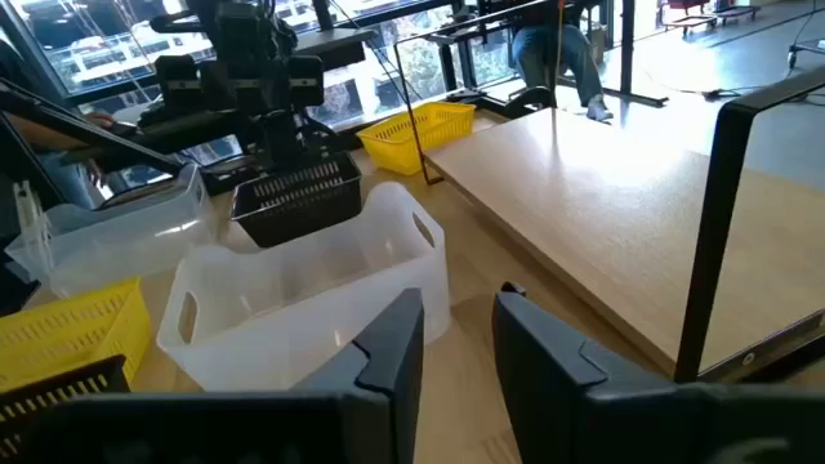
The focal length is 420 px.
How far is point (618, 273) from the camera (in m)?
0.278
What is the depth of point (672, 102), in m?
2.974
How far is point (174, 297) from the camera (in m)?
0.304
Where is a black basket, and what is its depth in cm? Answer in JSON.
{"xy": [297, 201], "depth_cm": 48.4}
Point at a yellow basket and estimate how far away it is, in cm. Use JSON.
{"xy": [442, 121], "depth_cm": 60.2}
